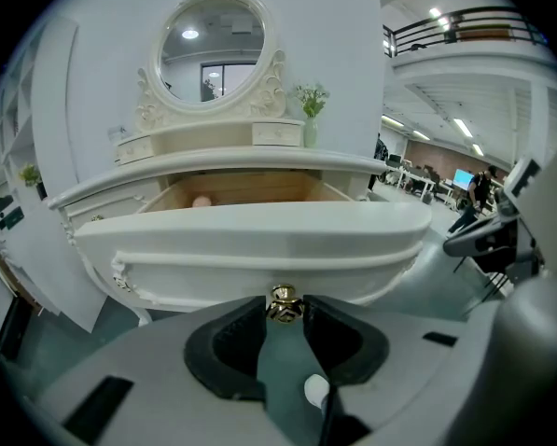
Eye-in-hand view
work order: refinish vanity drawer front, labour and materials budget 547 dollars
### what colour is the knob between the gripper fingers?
shiny gold

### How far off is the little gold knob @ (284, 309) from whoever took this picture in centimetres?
around 9.2 centimetres

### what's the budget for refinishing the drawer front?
the budget is 547 dollars.

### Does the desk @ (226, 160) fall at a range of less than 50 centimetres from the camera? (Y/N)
Y

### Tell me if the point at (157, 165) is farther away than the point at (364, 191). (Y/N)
N

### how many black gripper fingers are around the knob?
two

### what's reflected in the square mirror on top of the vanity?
the mirror is actually rounded, not square, and it shows a ceiling light and a dark-framed window or doorway.

